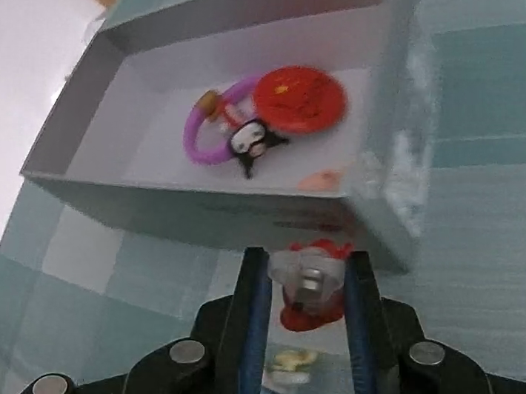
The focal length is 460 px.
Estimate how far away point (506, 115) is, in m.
0.166
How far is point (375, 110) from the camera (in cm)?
12.2
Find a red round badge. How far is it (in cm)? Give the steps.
Position in the image: (298, 101)
Edges: (252, 100), (346, 100)
Size in the image = 346 - 252 = 94 px
True size ≈ 4.1 cm
Depth = focal length × true size / size in the image = 460 × 4.1 / 94 = 20.1 cm
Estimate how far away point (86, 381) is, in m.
0.188
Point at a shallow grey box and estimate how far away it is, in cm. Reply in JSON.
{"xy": [109, 154], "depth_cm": 24.5}
